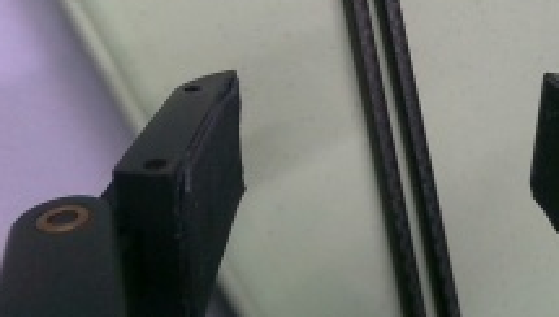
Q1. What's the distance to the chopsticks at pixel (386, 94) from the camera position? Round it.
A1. 15 cm

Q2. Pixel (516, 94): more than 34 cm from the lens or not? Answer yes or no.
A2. no

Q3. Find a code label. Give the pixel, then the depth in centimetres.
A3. I can't see the code label here.

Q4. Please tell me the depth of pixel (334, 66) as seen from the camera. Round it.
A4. 14 cm

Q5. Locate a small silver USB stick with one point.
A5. I can't tell, because I don't see any small silver USB stick.

